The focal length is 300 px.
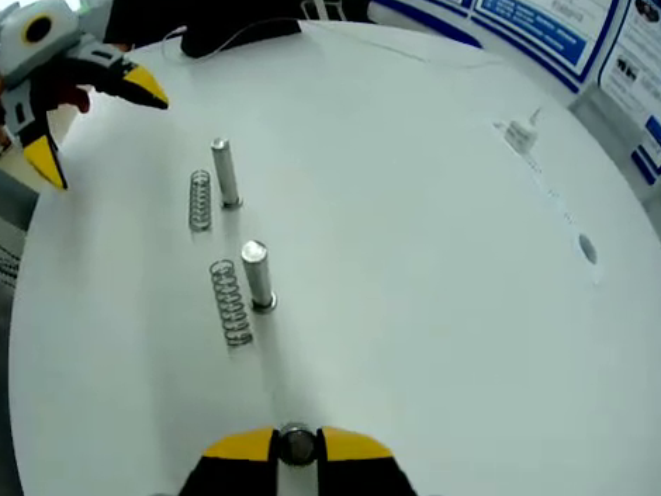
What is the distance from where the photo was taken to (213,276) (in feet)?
0.586

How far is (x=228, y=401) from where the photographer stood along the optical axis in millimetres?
139

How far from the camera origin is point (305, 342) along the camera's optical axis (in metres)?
0.164

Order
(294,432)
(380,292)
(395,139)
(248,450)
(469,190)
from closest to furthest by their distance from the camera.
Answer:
(248,450), (294,432), (380,292), (469,190), (395,139)

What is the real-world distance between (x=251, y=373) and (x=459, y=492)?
0.496 ft

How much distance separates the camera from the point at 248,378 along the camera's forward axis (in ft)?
0.484

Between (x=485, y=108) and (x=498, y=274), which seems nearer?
(x=498, y=274)

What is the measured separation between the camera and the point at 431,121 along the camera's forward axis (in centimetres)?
32.3

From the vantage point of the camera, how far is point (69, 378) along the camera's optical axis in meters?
0.123

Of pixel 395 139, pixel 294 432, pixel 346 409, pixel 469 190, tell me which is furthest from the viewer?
pixel 395 139

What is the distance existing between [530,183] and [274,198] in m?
0.303

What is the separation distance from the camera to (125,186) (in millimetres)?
214

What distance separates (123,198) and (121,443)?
0.193 metres

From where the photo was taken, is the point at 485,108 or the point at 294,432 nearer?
the point at 294,432

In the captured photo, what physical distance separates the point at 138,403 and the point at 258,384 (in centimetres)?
7.5

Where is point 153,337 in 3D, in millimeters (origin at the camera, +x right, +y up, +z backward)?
(-107, -52, -151)

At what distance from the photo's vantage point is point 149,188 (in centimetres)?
21.4

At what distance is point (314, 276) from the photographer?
0.189 metres

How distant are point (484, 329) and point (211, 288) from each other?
18.8cm

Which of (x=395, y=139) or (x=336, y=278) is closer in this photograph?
(x=336, y=278)

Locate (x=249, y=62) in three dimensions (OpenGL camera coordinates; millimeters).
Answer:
(-110, 283, -370)

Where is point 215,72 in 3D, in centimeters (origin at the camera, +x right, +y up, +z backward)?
(-15.2, 25.7, -34.7)

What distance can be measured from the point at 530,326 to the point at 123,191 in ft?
1.176
